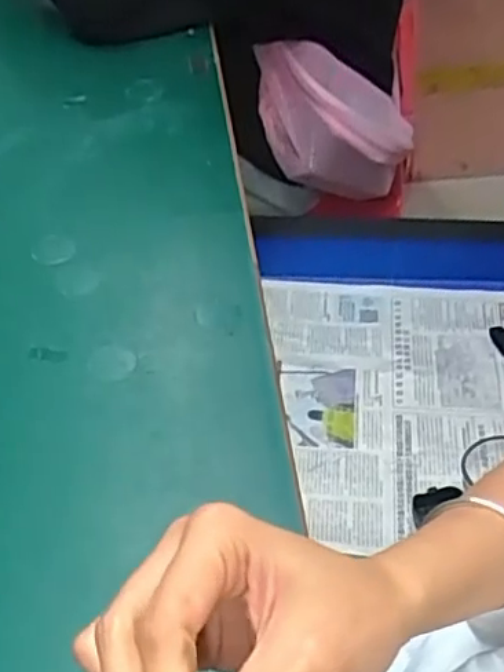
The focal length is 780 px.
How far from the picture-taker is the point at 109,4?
32.40 inches

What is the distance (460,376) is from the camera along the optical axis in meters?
0.84

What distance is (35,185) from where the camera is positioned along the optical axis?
61.7 centimetres

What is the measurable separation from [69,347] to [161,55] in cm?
35.6

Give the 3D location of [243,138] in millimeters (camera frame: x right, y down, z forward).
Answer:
(-9, -222, 987)

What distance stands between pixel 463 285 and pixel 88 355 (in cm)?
56.5

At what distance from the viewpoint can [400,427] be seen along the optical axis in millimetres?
785

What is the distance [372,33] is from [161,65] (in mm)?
347

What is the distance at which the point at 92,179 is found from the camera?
2.068ft

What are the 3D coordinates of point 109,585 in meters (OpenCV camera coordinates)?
(-0.070, 0.123, 0.370)

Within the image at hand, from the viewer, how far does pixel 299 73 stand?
95.1cm

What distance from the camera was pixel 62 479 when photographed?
1.382 feet

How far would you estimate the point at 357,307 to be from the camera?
91.5 cm

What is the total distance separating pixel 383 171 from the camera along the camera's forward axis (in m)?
1.00

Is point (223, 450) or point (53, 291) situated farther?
point (53, 291)

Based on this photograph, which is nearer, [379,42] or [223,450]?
[223,450]

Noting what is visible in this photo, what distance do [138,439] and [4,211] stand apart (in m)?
0.23

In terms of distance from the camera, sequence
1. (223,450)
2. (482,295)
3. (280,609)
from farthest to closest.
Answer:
(482,295), (223,450), (280,609)

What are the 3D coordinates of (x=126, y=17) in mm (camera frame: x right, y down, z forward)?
(-120, -297, 842)

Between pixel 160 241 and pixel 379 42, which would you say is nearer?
pixel 160 241

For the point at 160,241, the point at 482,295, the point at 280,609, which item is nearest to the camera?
the point at 280,609

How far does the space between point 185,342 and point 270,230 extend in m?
0.44

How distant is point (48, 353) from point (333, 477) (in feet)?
1.13
